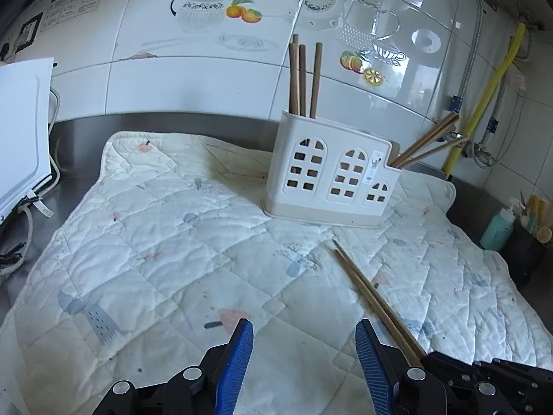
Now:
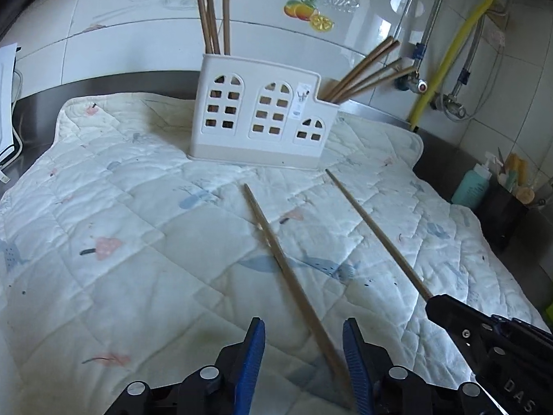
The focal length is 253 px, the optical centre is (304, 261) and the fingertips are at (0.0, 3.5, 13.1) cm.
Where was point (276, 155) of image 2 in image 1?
[347, 215]
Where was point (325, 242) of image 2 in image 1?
[410, 304]
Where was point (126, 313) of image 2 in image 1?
[283, 385]
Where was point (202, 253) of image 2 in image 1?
[327, 323]
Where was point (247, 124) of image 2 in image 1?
[326, 187]
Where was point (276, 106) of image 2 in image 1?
[352, 172]
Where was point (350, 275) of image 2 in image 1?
[431, 331]
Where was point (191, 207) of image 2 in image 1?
[297, 274]
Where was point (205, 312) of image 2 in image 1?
[346, 375]
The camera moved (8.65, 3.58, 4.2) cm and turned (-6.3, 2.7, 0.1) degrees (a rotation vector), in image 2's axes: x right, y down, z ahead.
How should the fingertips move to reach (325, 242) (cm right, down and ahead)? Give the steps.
Match in image 1: (410, 304)
Lens distortion: too large to triangulate
Estimated depth ≈ 23.1 cm
Right of the camera = (x - centre x) × depth / focal length = (325 - 304) × 23.1 / 253 = 1.9 cm
Down from the camera = (y - centre y) × depth / focal length = (242 - 261) × 23.1 / 253 = -1.7 cm
Offset = (right, down, depth) - fingertips = (1.9, -1.7, 23.1) - (0.0, 3.5, 13.1) = (1.9, -5.2, 10.0) cm
Would closing now pinch that exact spot? no
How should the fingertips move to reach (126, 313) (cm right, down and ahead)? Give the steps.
Match in image 1: (283, 385)
Lens distortion: too large to triangulate
Estimated depth ≈ 12.4 cm
Right of the camera ≈ -10.9 cm
Down from the camera ≈ 3.2 cm
Offset = (right, down, depth) - fingertips = (-10.9, 3.2, 12.4) - (0.0, 3.5, 13.1) = (-10.9, -0.3, -0.7) cm
Would closing now pinch that exact spot? no
